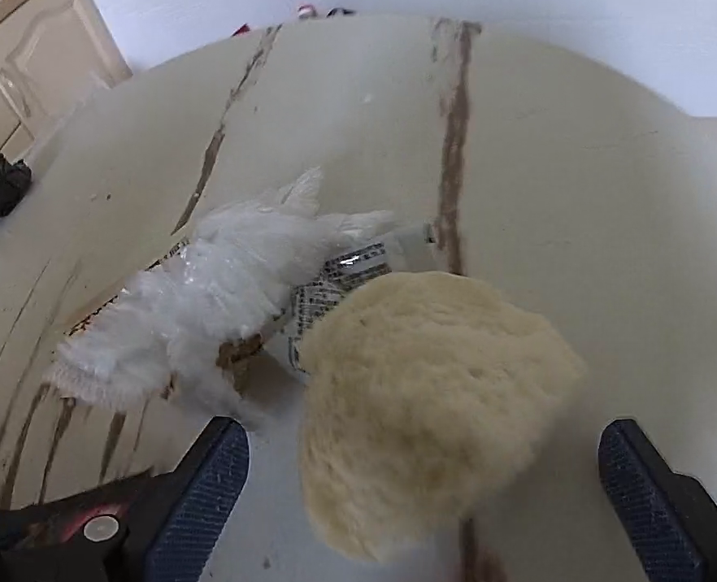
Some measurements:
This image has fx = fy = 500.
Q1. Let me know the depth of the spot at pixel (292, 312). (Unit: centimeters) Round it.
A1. 14 centimeters.

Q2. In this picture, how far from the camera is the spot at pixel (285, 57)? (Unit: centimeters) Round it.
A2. 27 centimeters.

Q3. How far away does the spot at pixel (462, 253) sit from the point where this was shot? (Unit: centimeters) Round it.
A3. 15 centimeters.

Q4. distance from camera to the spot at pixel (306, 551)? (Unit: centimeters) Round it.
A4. 11 centimeters.

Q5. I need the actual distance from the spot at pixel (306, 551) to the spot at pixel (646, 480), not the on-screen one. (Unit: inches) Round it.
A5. 3 inches.

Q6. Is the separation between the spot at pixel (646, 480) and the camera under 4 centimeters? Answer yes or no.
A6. No.

